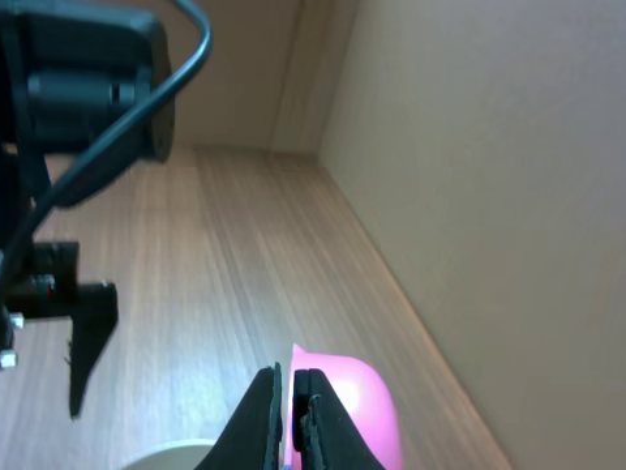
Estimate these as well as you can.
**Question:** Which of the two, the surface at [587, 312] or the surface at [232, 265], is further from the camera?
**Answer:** The surface at [232, 265].

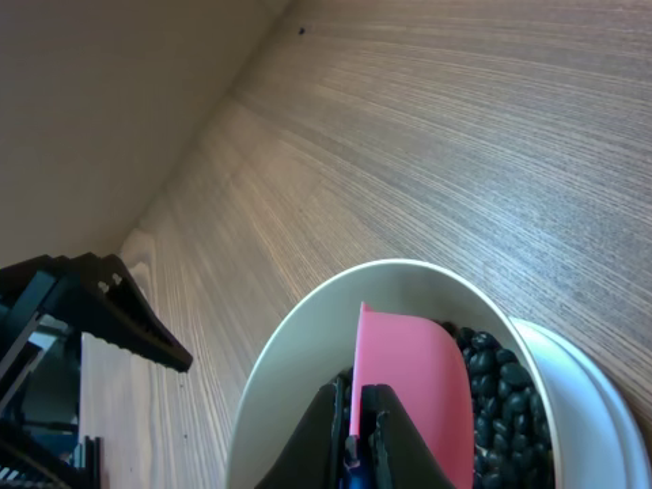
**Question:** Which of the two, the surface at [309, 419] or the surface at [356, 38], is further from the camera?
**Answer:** The surface at [356, 38].

